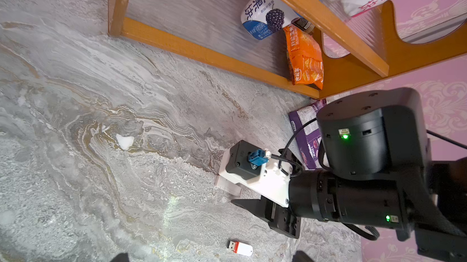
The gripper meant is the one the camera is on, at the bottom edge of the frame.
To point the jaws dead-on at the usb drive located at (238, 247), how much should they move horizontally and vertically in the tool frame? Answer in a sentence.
To center the usb drive located at (238, 247) on the tool axis, the gripper moves 47 mm right and 189 mm down.
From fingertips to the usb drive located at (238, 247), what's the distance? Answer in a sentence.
The separation between the fingertips and the usb drive located at (238, 247) measures 250 mm.
